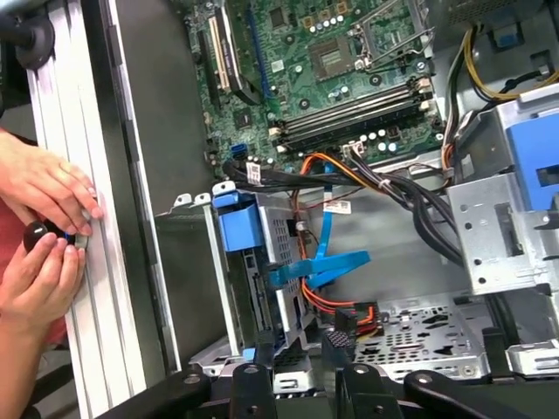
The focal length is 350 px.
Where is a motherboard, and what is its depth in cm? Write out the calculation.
Location: (301, 78)
Endpoints: (198, 92), (430, 67)
Size in pixels = √((430 - 198)² + (92 - 67)²) = 233 px
True size ≈ 25.5 cm
Distance = focal length · true size / size in pixels = 350 · 25.5 / 233 = 38.3 cm
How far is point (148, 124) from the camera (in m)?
0.29
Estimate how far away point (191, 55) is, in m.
0.41
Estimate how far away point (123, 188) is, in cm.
24.9
